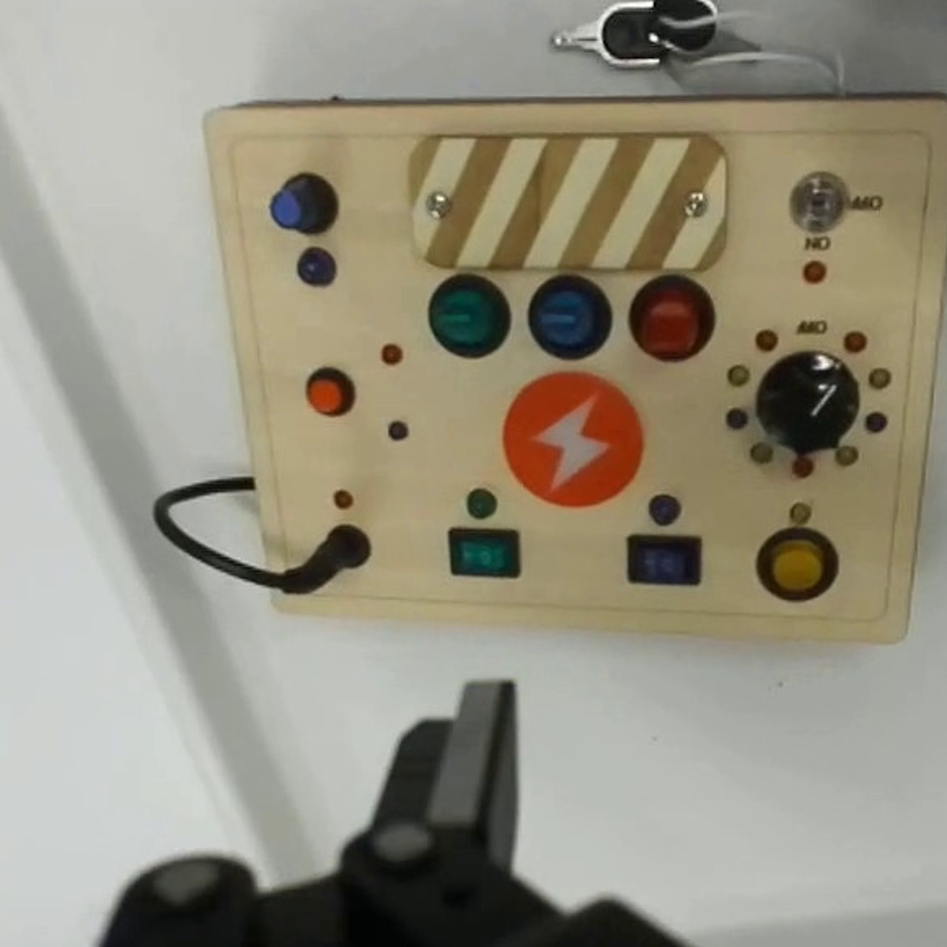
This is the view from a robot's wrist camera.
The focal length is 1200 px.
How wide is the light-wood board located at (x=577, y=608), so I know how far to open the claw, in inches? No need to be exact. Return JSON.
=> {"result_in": 8}
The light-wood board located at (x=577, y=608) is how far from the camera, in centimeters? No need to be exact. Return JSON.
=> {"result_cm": 36}
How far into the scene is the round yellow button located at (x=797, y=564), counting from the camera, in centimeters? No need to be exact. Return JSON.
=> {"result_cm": 34}
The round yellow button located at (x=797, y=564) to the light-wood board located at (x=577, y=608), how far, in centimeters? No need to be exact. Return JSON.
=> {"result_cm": 7}
